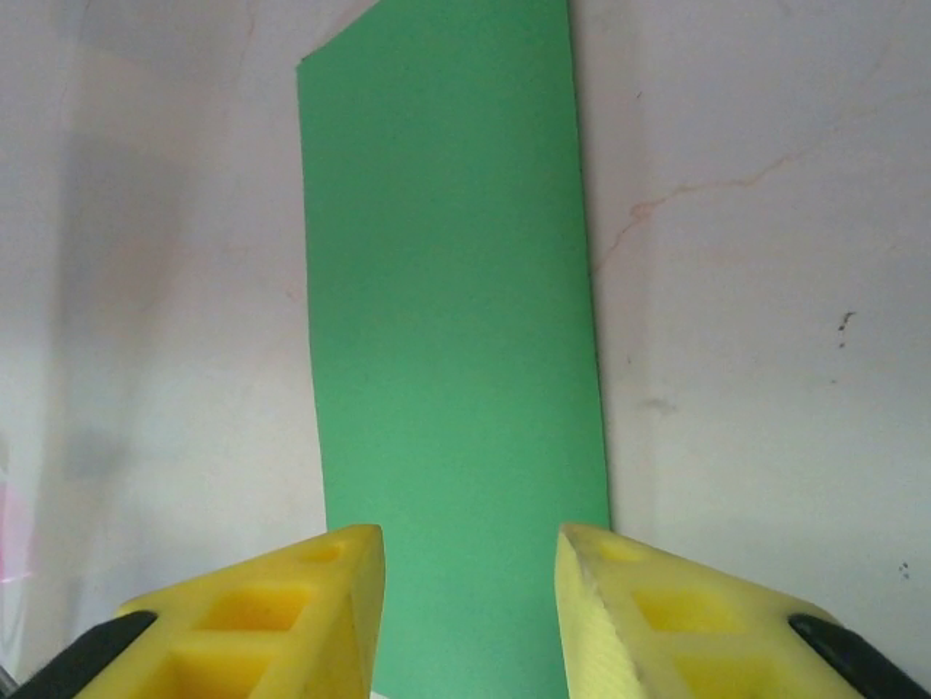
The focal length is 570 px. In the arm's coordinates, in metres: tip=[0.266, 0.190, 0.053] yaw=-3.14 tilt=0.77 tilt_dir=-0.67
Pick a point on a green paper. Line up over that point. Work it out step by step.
Green paper: at (454, 328)
Going straight down, the gripper lands at: (584, 499)
Offset right in the image ≈ -0.036 m
Offset up in the image ≈ 0.039 m
Image right, in the arm's axes = (cos(yaw), sin(yaw)) = (cos(-3.14), sin(-3.14)) = (-1.000, -0.002)
Image up, in the arm's axes = (-sin(yaw), cos(yaw)) = (0.002, -1.000)
Move = offset right * image right + offset up * image up = -0.036 * (-1.000, -0.002) + 0.039 * (0.002, -1.000) = (0.036, -0.039) m
Goal = tip + move = (0.266, 0.190) + (0.036, -0.039) = (0.302, 0.151) m
Length of the move = sqrt(0.036^2 + (-0.039)^2) = 0.053 m
Lined up to begin with (within 0.02 m)? 0.053 >= 0.02, so no
